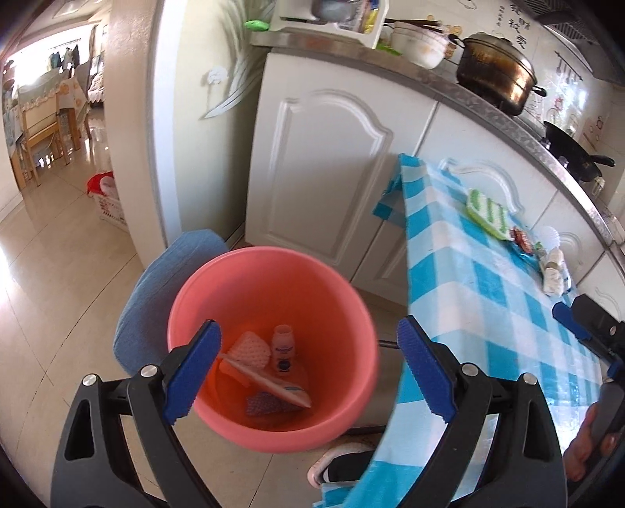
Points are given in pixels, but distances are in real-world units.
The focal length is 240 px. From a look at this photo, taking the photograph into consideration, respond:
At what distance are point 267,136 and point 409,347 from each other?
60.1 cm

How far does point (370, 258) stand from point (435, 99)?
488 mm

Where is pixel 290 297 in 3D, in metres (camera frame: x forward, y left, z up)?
(0.332, 0.025, -0.059)

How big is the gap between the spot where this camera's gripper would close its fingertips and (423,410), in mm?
117

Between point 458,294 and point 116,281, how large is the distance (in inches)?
40.85

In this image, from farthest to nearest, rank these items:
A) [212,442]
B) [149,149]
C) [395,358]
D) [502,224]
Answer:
[395,358] > [212,442] > [149,149] > [502,224]

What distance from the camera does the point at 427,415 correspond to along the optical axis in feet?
0.421

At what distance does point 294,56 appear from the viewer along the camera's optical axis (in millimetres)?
402

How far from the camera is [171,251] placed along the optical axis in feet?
0.923

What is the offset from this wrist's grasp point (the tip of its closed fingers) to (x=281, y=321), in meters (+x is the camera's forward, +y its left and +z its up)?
(0.242, 0.044, -0.072)

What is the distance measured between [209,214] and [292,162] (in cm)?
31.2

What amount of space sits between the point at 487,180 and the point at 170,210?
74.7 centimetres

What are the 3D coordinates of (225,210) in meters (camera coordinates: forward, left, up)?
(0.782, 0.289, 0.156)

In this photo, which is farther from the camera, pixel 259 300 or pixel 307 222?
pixel 307 222

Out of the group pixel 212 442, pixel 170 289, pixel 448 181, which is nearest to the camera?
pixel 170 289

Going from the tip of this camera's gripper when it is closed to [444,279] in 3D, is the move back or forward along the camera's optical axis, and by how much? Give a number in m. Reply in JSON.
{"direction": "forward", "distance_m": 0.084}

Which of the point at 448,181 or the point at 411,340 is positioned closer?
the point at 411,340

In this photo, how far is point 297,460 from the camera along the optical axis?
47.0 centimetres

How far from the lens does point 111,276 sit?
2.347 feet

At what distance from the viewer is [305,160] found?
0.577 metres

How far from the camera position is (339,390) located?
263 millimetres

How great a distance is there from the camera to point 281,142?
0.562 metres

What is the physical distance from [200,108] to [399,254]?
660 mm

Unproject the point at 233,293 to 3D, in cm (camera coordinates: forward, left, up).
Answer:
(30.7, 10.2, -5.1)

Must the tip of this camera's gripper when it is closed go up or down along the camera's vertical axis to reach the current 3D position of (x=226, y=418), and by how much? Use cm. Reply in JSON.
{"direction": "down", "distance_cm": 9.3}

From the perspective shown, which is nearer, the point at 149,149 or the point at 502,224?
the point at 502,224

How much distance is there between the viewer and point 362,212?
2.043ft
